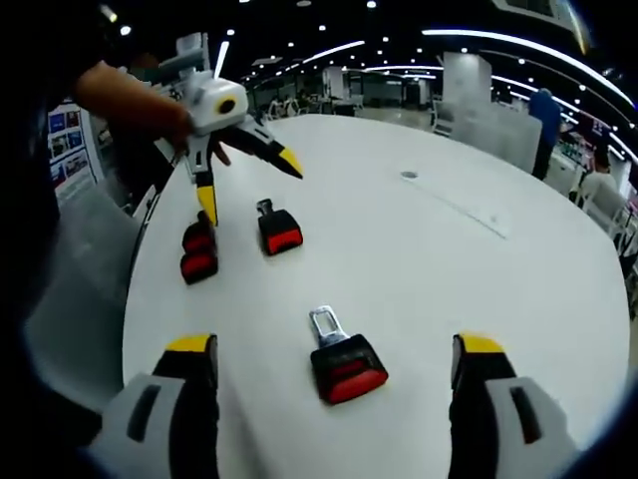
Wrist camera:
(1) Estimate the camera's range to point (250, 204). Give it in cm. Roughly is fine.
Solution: 38 cm
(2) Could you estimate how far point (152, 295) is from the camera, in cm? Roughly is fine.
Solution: 22 cm
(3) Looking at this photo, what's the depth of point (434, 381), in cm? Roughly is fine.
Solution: 13 cm
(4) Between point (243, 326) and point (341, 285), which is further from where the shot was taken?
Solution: Point (341, 285)
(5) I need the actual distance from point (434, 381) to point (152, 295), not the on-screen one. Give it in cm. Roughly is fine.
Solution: 35 cm
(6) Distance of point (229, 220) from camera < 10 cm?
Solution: Nope
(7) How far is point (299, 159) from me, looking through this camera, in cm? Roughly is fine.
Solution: 56 cm
